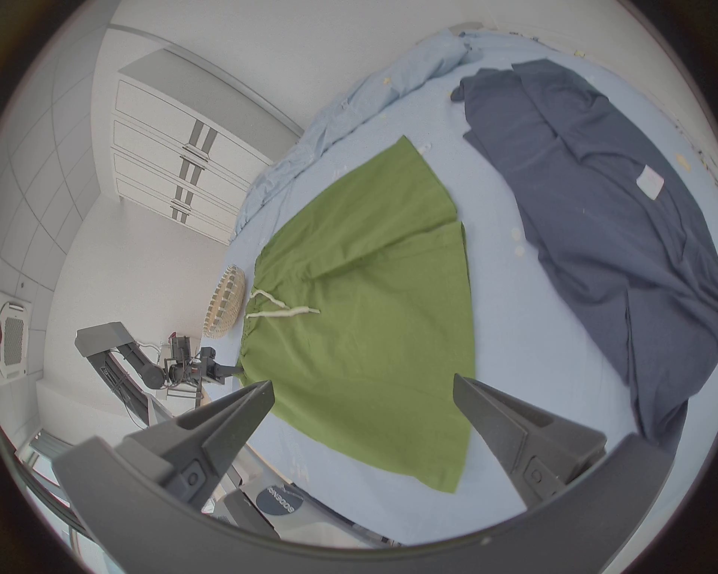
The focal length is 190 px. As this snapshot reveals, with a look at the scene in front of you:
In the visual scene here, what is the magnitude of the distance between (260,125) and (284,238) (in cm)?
141.4

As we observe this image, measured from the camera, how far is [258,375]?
0.325 meters

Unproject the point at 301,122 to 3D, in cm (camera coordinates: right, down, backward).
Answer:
(-48.0, -140.8, -131.0)

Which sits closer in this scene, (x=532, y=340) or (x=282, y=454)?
(x=532, y=340)

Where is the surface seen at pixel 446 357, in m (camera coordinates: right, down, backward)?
(0.082, 0.065, -0.164)

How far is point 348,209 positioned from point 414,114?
29.8cm

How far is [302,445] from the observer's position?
0.784 feet

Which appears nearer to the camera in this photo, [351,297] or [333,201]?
[351,297]

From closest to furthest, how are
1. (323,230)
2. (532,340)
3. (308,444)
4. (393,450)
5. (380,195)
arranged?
(532,340)
(393,450)
(308,444)
(380,195)
(323,230)

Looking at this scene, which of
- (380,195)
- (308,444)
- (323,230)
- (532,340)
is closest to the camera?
(532,340)

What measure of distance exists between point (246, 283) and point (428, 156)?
64.6 centimetres

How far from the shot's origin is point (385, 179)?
31.3 cm

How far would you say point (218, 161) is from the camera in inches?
43.68

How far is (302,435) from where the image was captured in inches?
9.69

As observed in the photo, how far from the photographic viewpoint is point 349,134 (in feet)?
1.741

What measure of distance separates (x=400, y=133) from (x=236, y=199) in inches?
67.96

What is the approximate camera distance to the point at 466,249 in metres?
0.183

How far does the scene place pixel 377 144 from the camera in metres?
0.390

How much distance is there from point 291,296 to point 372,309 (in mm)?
173

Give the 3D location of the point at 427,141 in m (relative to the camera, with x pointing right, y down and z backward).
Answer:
(0.125, -0.264, -0.287)

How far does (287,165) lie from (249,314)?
25.36 inches

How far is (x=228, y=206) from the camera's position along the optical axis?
5.150 feet

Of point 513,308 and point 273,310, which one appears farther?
point 273,310
